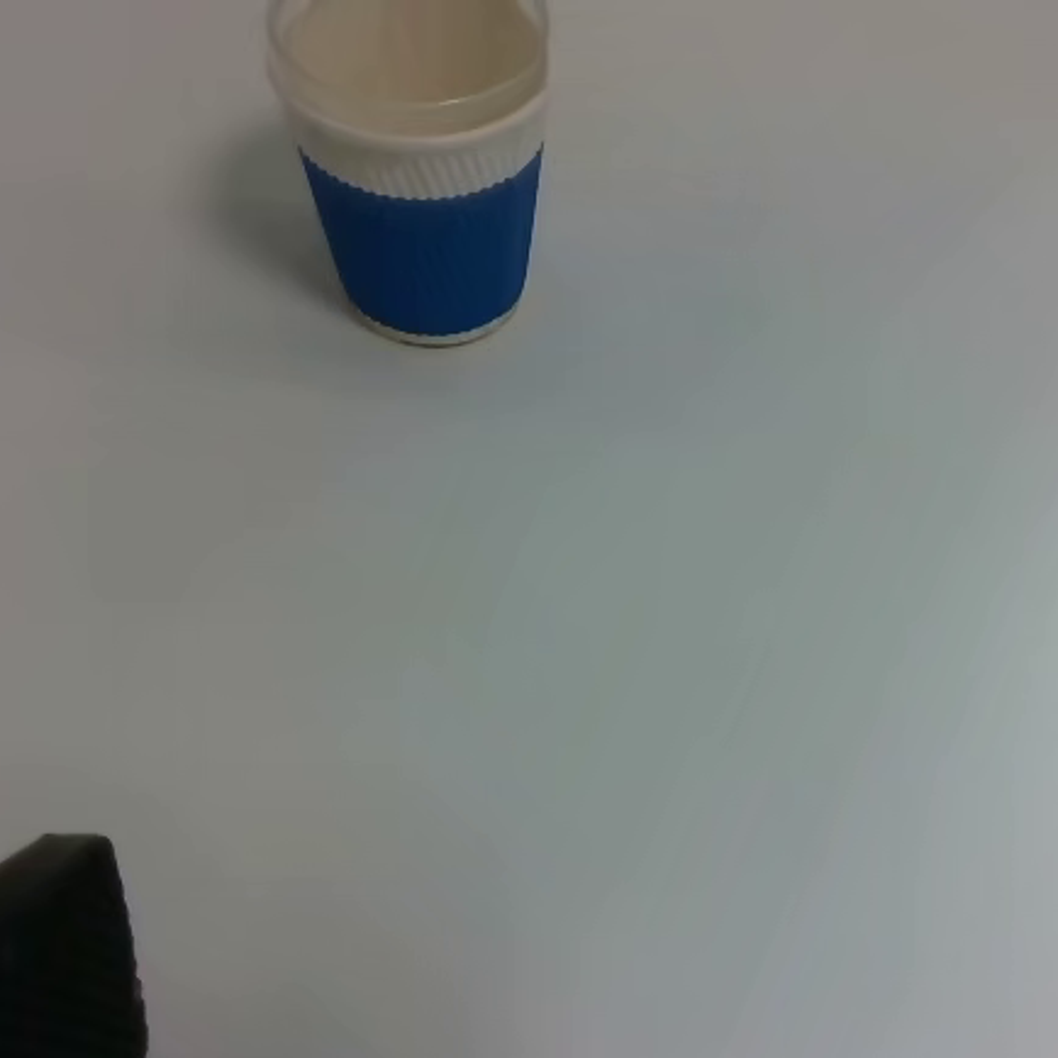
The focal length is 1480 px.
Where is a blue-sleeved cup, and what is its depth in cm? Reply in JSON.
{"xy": [413, 174], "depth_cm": 32.2}
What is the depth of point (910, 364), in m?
0.392
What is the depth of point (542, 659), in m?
0.322
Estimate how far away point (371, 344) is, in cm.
37.2
